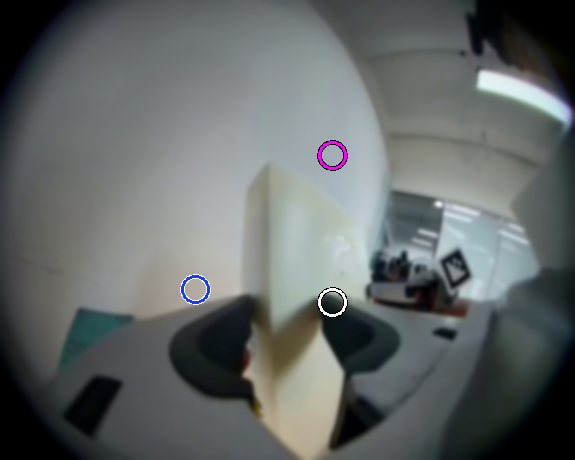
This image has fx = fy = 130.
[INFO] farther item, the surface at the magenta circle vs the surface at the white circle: surface at the magenta circle
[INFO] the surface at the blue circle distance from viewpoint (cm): 32.5
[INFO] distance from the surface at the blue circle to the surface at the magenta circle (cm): 78.3
